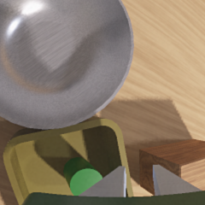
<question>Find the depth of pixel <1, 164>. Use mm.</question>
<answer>194 millimetres.</answer>
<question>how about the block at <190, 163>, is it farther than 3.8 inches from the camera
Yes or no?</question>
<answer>Yes.</answer>
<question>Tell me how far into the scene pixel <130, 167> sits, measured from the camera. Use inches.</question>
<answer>10 inches.</answer>
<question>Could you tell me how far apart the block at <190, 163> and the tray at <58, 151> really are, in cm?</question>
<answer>14 centimetres.</answer>
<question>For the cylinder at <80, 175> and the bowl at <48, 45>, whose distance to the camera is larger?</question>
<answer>The bowl.</answer>
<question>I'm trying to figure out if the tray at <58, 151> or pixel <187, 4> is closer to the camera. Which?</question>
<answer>The tray at <58, 151>.</answer>
